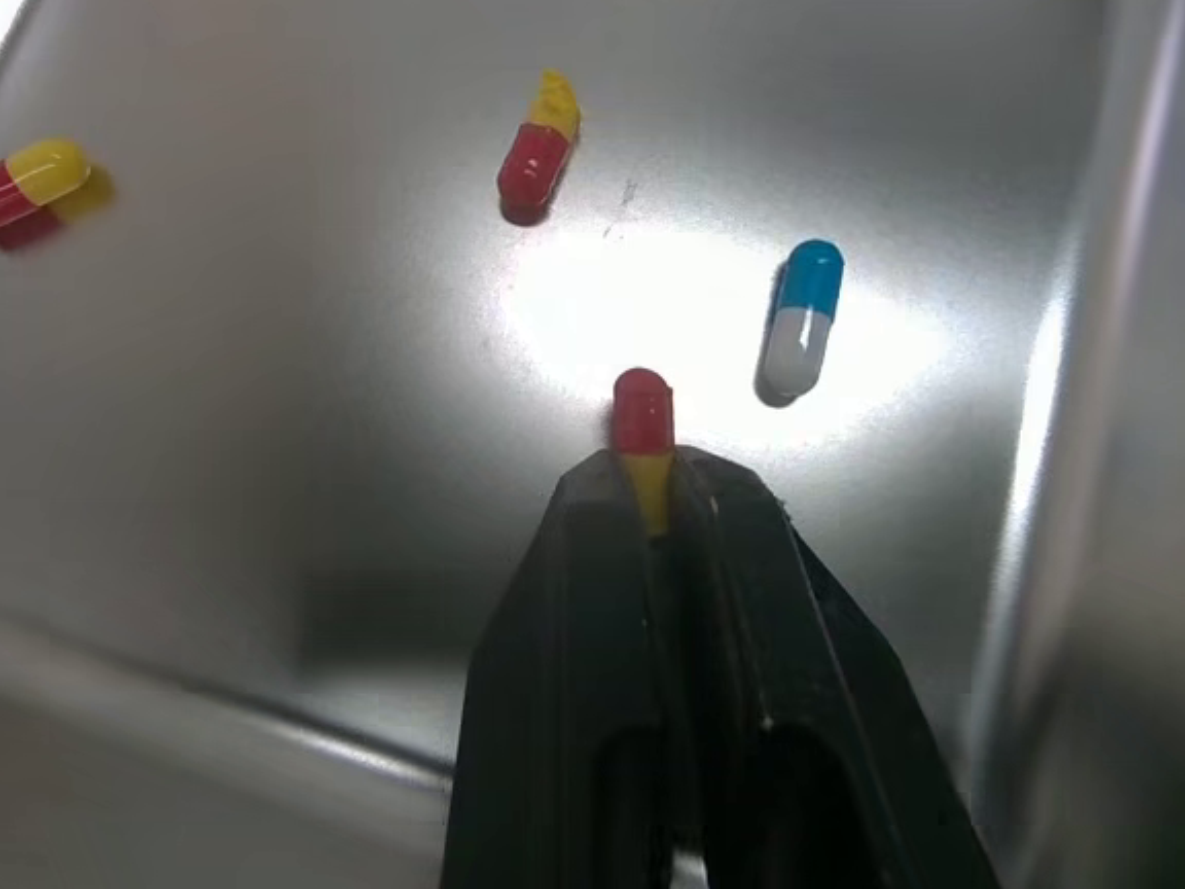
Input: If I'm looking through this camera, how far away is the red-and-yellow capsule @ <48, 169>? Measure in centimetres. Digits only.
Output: 10.8
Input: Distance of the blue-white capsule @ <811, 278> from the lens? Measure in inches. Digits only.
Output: 4.2
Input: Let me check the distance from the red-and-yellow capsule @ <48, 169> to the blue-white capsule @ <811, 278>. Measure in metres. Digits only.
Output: 0.104
